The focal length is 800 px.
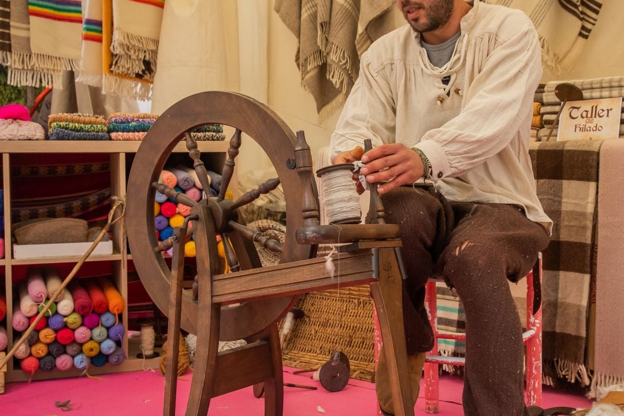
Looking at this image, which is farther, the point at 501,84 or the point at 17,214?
the point at 17,214

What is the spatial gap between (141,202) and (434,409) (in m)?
1.30

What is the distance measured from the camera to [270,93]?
477cm

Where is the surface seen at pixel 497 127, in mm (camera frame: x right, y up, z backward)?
(524, 228, -2225)

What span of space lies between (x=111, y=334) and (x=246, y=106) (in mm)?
1808

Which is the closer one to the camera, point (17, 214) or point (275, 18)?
point (17, 214)

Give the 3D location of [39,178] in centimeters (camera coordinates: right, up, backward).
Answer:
(-130, 14, -401)

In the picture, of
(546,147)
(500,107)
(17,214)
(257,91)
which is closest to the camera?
(500,107)

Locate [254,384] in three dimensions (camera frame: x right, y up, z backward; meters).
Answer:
(-0.18, -0.55, -2.52)

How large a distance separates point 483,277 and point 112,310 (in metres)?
2.12

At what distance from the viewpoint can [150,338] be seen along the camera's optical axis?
386 centimetres

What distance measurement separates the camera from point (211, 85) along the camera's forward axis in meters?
4.28

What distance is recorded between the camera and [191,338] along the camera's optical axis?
149 inches

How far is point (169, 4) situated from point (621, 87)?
7.82 feet

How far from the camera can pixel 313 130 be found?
15.0ft

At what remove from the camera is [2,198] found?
367 cm

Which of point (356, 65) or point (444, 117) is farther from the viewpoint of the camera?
point (356, 65)

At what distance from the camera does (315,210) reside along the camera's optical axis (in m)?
1.97

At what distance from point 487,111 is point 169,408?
128 cm

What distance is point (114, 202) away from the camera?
140 inches

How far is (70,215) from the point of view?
157 inches

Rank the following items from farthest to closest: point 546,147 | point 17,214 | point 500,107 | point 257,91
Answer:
point 257,91 → point 17,214 → point 546,147 → point 500,107

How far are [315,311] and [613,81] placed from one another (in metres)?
1.70
